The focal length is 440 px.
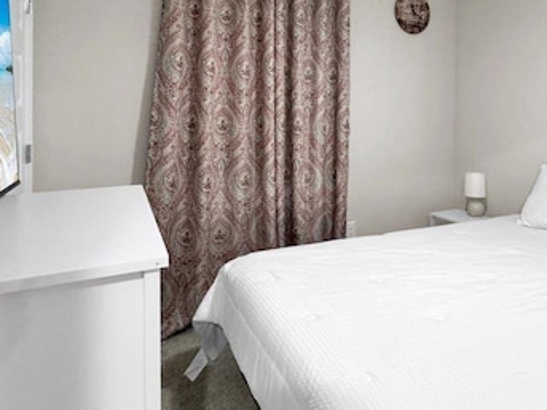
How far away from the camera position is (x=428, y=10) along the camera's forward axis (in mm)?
3387

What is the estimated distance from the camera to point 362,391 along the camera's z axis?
1185 millimetres

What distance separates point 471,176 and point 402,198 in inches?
23.7

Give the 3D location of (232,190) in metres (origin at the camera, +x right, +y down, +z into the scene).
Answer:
(-0.25, -0.12, 3.03)

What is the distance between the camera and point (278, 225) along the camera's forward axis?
310cm

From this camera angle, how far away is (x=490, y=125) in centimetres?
329

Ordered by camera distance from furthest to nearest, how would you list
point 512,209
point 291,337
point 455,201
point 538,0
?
point 455,201 → point 512,209 → point 538,0 → point 291,337

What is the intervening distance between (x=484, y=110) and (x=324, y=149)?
142 cm

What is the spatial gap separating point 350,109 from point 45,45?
2011mm

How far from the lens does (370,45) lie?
3.28m

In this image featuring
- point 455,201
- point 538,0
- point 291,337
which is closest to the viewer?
point 291,337

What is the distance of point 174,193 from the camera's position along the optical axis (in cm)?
289

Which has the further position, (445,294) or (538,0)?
(538,0)

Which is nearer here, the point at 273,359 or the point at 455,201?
the point at 273,359

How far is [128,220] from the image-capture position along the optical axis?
1214 millimetres

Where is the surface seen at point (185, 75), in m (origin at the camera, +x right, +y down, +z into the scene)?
(-0.54, -0.83, 2.79)

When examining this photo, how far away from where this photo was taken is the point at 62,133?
9.05ft

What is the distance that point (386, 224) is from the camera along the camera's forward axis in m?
3.62

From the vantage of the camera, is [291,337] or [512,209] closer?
[291,337]

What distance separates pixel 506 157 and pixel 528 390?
8.30ft

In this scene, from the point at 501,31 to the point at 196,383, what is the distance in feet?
10.4

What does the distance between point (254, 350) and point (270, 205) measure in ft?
4.64

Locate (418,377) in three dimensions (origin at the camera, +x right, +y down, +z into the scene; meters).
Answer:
(0.40, 0.45, 1.21)
